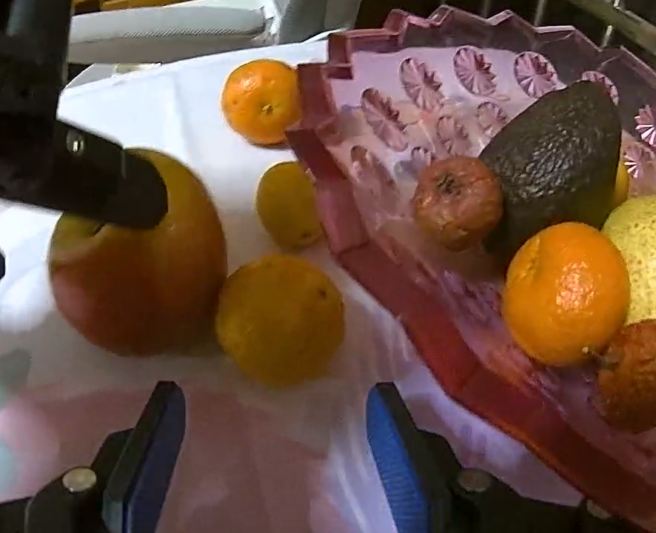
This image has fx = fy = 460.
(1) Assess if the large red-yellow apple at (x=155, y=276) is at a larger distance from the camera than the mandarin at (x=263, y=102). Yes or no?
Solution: No.
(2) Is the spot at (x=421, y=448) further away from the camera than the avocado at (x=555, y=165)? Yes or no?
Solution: No.
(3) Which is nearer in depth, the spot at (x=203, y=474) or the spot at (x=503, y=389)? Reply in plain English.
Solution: Of the spot at (x=203, y=474) and the spot at (x=503, y=389), nearest the camera position is the spot at (x=503, y=389).
